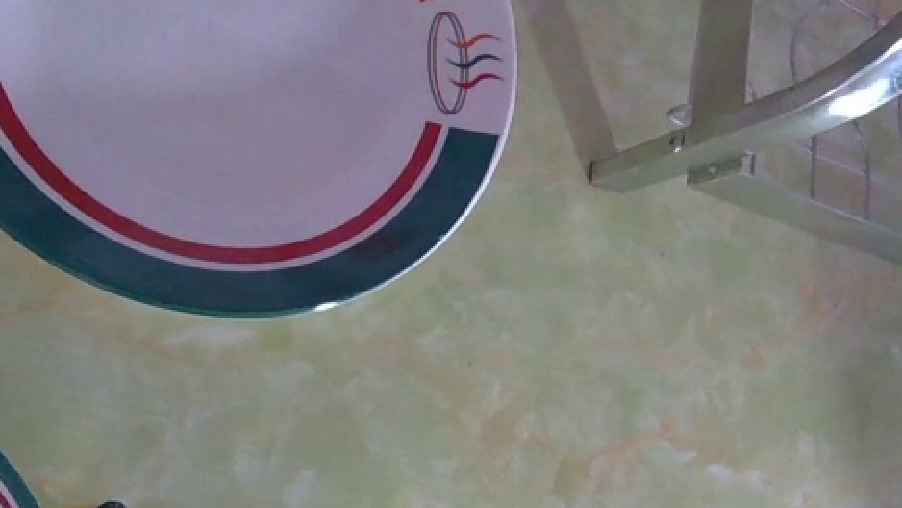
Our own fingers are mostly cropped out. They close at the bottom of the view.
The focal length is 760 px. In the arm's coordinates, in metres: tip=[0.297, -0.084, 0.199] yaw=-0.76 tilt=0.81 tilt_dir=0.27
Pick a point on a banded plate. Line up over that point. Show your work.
Banded plate: pixel (202, 50)
Spot straight below the gripper: (248, 422)
Gap right in the image: about -0.024 m
Gap up in the image: about 0.126 m
Image right, in the arm's axes = (cos(yaw), sin(yaw)) = (cos(-0.76), sin(-0.76)) = (0.725, -0.689)
Image up, in the arm's axes = (-sin(yaw), cos(yaw)) = (0.689, 0.725)
Move = gap right * image right + gap up * image up = -0.024 * (0.725, -0.689) + 0.126 * (0.689, 0.725) = (0.069, 0.108) m
Target = tip + move = (0.297, -0.084) + (0.069, 0.108) = (0.366, 0.024) m
Length of the move = sqrt(0.069^2 + 0.108^2) = 0.128 m
Already lined up (within 0.02 m)? 0.128 >= 0.02, so no
